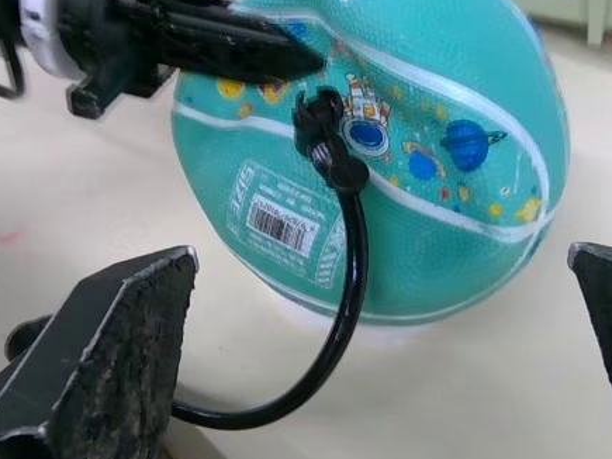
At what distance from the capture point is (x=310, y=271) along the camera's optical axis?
0.717 ft

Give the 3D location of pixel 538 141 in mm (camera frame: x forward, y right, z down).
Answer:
(193, 83, -32)

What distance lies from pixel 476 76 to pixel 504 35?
24mm

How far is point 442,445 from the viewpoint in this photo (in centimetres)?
23.7

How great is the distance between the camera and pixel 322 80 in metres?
0.218

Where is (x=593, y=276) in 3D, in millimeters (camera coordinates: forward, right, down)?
(92, 49, 8)

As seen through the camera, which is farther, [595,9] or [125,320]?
[595,9]

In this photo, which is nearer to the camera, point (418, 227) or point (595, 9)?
point (418, 227)

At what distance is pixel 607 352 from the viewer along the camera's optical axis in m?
0.089

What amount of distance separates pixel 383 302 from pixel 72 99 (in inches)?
5.64

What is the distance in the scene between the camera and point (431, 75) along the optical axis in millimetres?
191

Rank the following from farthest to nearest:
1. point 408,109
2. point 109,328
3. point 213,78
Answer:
point 213,78 → point 408,109 → point 109,328

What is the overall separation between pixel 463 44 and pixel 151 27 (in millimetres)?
125

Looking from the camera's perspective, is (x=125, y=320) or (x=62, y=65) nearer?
(x=125, y=320)

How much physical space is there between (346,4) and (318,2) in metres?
0.012

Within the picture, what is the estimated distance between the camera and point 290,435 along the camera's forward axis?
0.247 metres

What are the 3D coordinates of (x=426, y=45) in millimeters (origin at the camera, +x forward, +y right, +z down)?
(193, 43, -65)

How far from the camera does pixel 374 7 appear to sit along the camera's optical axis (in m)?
0.203

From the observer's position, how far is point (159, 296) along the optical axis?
85mm

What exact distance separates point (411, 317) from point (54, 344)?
0.171 meters

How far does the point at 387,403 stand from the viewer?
9.97 inches

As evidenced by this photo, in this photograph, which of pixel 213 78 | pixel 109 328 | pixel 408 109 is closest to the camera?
pixel 109 328

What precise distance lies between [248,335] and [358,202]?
117mm
